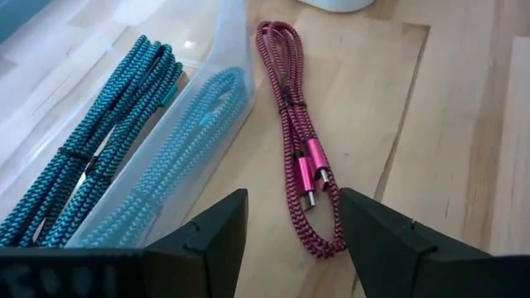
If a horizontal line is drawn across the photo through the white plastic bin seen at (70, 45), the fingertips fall below it.
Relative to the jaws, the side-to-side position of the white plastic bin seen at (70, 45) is 185 mm to the left.
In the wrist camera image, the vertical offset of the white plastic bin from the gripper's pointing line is 64 mm up.
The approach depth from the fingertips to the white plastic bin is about 156 mm.
